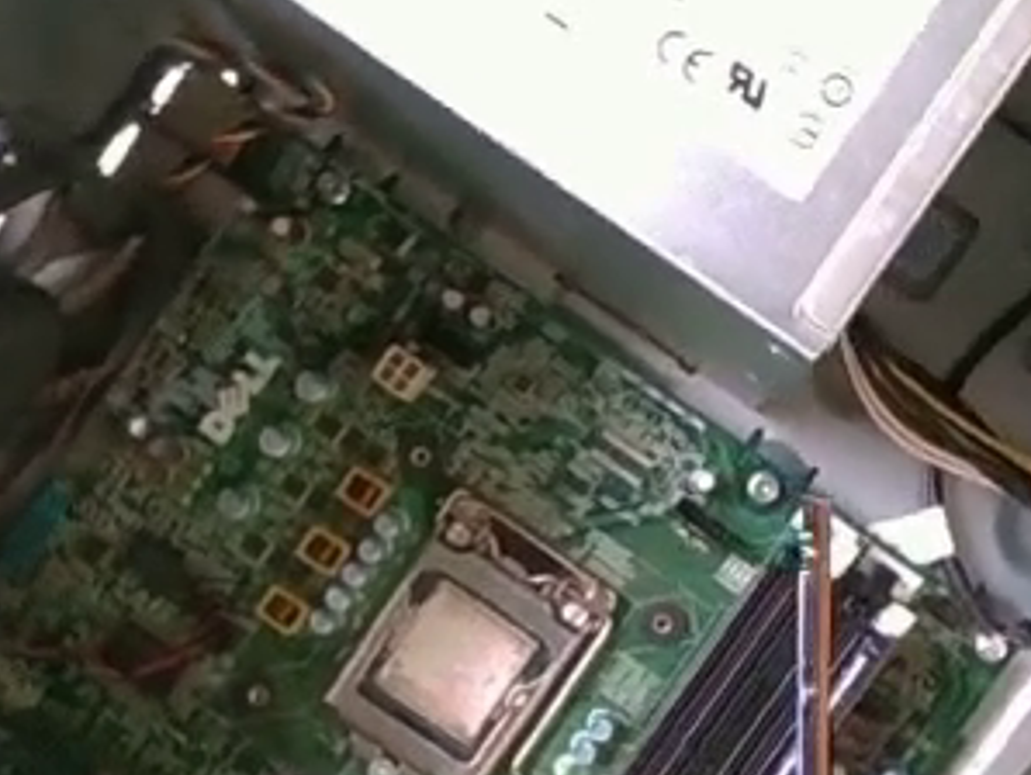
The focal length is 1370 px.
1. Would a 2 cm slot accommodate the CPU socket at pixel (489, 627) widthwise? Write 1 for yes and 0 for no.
0
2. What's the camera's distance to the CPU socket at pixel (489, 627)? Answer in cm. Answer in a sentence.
The CPU socket at pixel (489, 627) has a depth from the camera of 34.9 cm.
